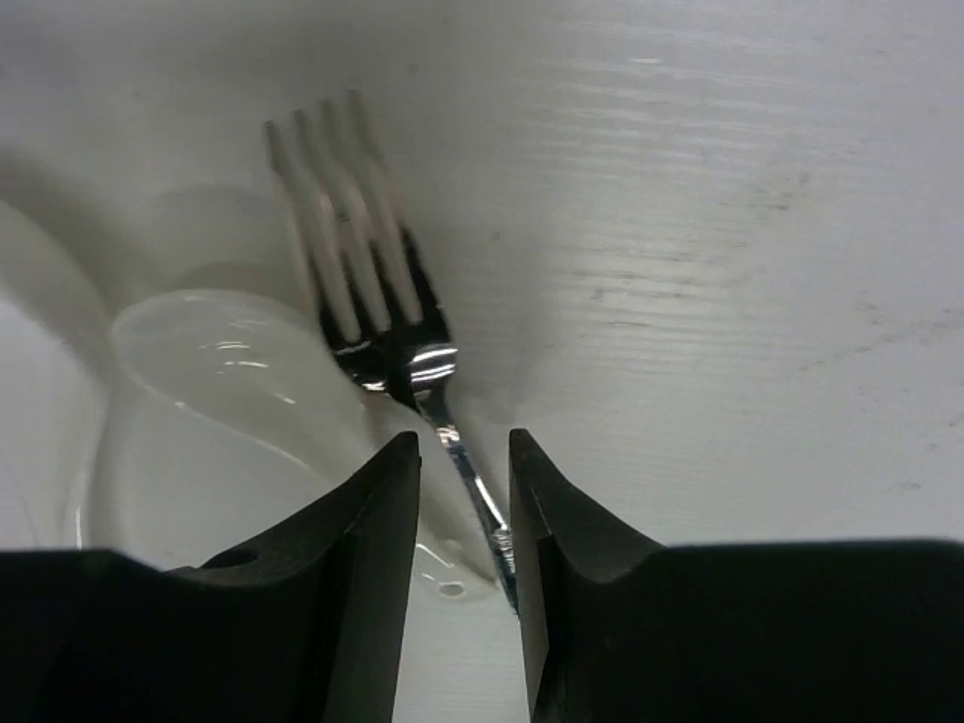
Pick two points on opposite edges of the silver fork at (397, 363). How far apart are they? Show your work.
True size ≈ 2.6 cm
Edge pixels: (353, 380), (453, 342)
Apparent size = sqrt((453 - 353)^2 + (380 - 342)^2) = 107 px
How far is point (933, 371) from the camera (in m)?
0.148
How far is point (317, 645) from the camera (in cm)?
6.3
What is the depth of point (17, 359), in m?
0.145
